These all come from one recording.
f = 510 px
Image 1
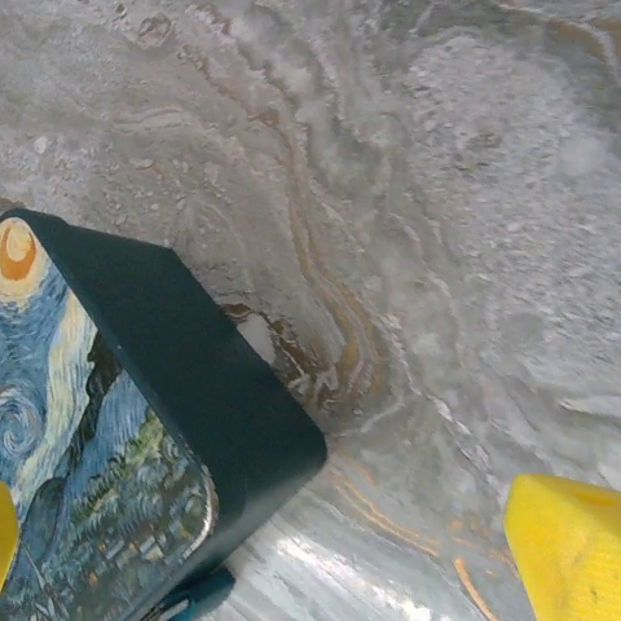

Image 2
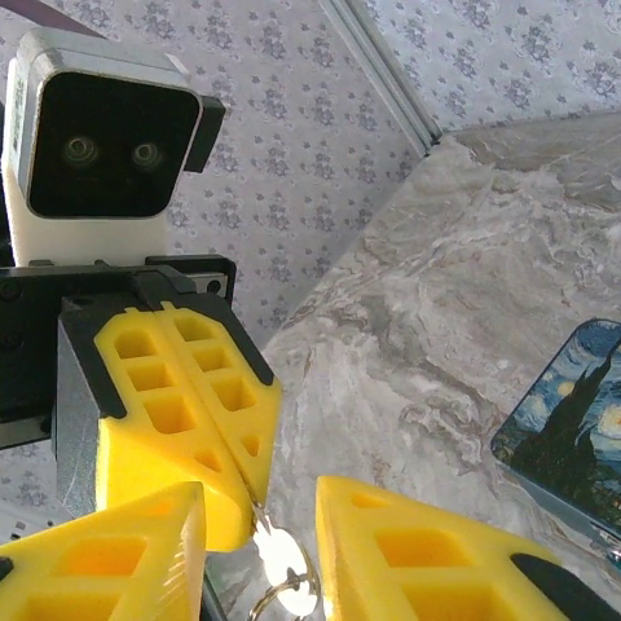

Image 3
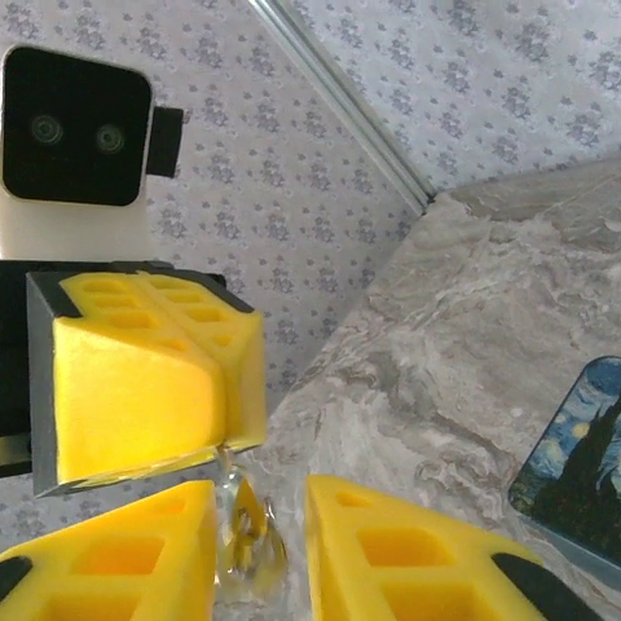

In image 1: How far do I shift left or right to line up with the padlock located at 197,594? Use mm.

23mm to the left

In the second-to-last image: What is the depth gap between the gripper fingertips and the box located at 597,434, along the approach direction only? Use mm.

178mm

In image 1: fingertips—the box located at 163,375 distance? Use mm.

61mm

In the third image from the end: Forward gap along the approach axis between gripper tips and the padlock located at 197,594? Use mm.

57mm

